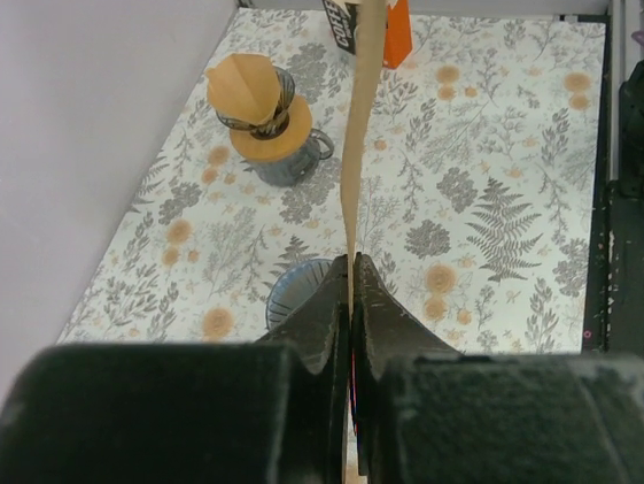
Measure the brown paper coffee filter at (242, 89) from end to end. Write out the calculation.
Actual size ~ 8.6 cm
Opposite edges: (242, 54), (242, 120)
Size in pixels = 120 - 54 = 66 px
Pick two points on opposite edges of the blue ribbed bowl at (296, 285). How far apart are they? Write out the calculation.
Actual size ~ 7.8 cm
Opposite edges: (265, 317), (323, 259)
Size in pixels = sqrt((323 - 265)**2 + (317 - 259)**2) = 82 px
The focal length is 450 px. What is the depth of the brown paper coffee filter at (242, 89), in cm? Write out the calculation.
Distance = focal length * actual size / size in pixels = 450 * 8.6 / 66 = 58.6 cm
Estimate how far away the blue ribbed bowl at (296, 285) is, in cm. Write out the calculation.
Distance = focal length * actual size / size in pixels = 450 * 7.8 / 82 = 42.8 cm
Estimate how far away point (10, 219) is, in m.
0.576
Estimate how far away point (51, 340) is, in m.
0.650
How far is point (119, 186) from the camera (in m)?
0.738
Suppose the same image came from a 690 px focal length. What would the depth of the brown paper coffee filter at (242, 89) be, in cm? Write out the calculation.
Distance = focal length * actual size / size in pixels = 690 * 8.6 / 66 = 89.9 cm
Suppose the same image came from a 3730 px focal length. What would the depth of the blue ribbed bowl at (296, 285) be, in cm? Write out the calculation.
Distance = focal length * actual size / size in pixels = 3730 * 7.8 / 82 = 354.8 cm
